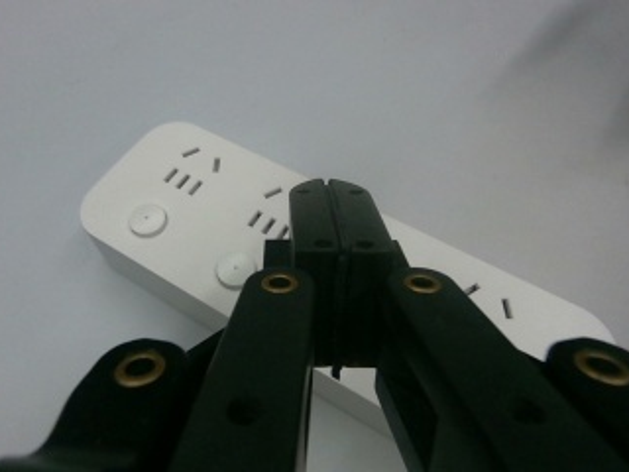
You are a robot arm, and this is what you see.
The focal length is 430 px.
Q1. Which one is less deep in the scene, the point at 606,28 or the point at 514,160?
[1] the point at 606,28
[2] the point at 514,160
A1. 2

Q2. In the actual world, the point at 284,423 is how far from the point at 50,215?
[1] 19.6 cm
[2] 4.6 cm
[3] 9.6 cm
A2. 1

Q3. Could you check which is nearer to the camera, the point at 303,120 or the point at 50,215?
[1] the point at 303,120
[2] the point at 50,215
A3. 2

